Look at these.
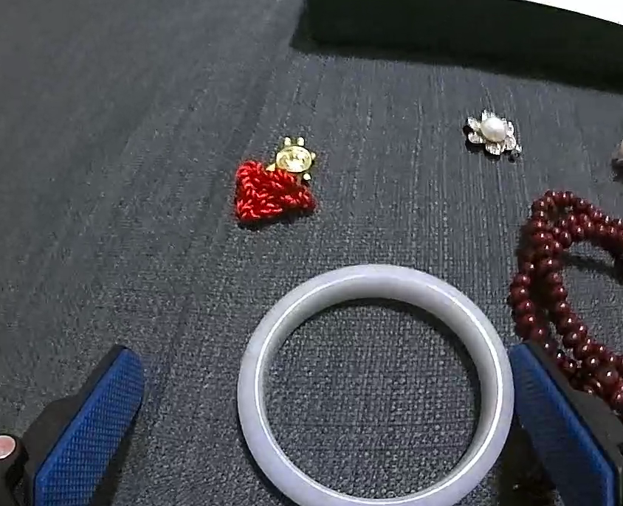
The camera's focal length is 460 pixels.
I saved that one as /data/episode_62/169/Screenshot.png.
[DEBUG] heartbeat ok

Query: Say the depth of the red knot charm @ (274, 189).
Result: Approx. 14.0 cm.
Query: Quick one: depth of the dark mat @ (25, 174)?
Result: Approx. 16.0 cm.
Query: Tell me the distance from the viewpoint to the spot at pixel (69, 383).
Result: Approx. 11.3 cm.
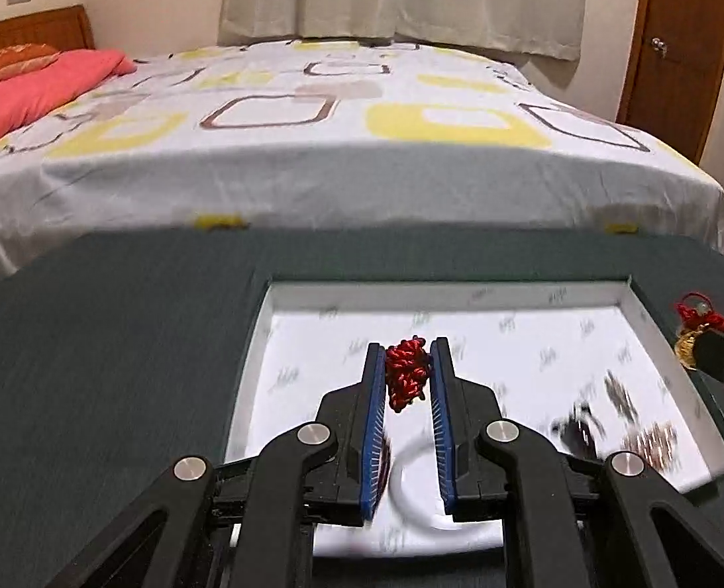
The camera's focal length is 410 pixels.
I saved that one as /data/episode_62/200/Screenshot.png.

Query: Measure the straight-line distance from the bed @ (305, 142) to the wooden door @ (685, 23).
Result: Approx. 236.5 cm.
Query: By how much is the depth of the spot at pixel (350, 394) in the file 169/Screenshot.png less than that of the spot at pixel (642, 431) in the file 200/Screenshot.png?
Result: 12.0 cm.
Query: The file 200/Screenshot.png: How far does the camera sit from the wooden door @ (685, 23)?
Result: Approx. 130.1 cm.
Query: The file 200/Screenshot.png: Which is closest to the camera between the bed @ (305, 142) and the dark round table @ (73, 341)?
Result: The dark round table.
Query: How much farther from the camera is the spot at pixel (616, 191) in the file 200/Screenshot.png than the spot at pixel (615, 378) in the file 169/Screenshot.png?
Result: 38.4 cm.
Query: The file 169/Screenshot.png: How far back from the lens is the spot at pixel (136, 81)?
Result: Approx. 19.1 cm.
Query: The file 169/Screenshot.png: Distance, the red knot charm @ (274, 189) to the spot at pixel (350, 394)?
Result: Approx. 6.7 cm.
